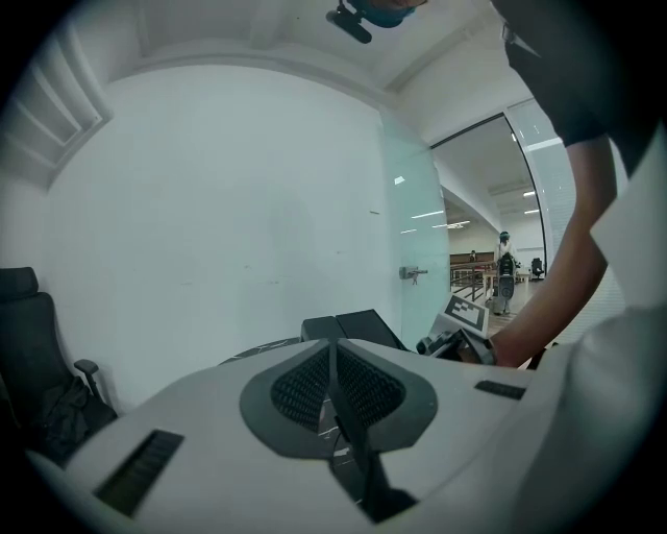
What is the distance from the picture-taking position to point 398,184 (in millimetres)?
1048

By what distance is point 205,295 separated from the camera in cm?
55.2

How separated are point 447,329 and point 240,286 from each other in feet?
2.35

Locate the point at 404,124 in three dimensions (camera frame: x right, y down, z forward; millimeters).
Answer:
(653, -1298, 1094)

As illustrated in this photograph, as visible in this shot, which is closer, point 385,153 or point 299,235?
point 299,235

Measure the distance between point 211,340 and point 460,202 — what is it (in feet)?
12.02

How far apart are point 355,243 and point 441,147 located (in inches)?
64.71

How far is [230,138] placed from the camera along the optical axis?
1.849 ft

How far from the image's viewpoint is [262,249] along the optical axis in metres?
0.67

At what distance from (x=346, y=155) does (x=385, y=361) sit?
3.596ft

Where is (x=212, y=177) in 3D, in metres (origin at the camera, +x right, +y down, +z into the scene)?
(-0.544, -0.391, 0.547)

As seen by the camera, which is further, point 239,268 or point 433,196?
point 433,196

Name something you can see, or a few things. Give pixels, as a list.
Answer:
- telephone [349, 325]

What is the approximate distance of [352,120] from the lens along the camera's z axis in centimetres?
91.0

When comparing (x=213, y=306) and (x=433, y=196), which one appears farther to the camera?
(x=433, y=196)

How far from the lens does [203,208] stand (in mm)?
541

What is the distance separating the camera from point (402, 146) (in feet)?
3.51

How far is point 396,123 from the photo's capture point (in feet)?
3.38
